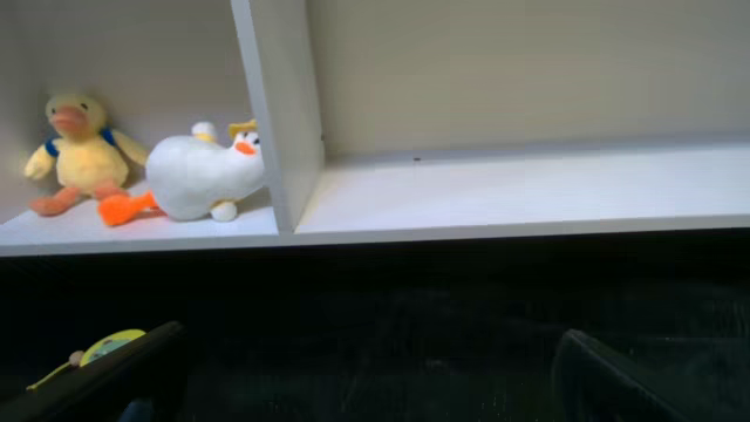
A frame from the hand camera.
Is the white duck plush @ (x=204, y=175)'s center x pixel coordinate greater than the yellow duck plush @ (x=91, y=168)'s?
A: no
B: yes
B: yes
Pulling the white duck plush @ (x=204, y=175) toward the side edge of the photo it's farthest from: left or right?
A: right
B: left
A: right
